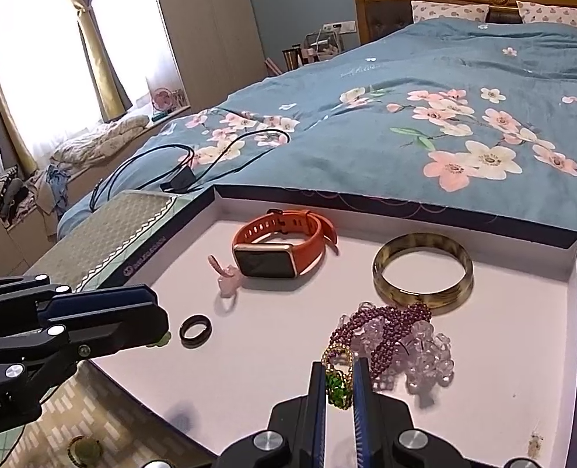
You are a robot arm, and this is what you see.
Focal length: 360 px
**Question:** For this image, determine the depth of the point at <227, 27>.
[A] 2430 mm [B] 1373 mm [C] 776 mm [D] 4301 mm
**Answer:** A

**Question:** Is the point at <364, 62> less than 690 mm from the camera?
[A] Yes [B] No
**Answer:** B

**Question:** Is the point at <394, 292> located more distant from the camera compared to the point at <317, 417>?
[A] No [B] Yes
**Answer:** B

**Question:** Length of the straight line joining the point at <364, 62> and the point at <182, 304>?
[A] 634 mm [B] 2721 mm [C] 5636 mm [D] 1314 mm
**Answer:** D

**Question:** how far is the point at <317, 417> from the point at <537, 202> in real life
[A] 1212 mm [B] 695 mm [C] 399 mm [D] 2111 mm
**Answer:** C

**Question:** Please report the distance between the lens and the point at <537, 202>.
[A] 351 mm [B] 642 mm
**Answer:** A

